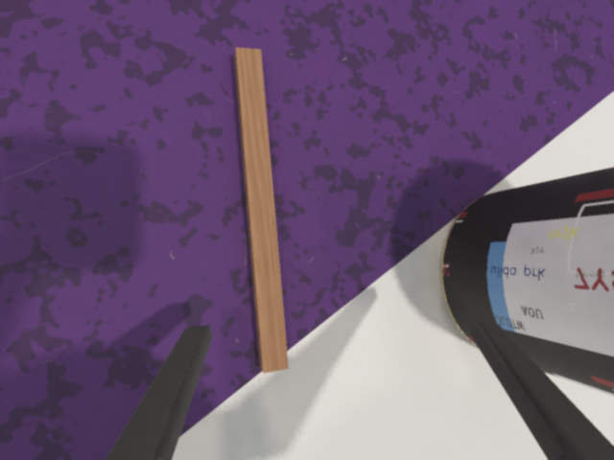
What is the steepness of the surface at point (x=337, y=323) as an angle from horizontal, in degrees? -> 0
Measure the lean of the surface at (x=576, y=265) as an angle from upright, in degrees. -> 0
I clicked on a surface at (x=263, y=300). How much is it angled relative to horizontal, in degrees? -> 0
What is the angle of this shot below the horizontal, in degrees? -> 73
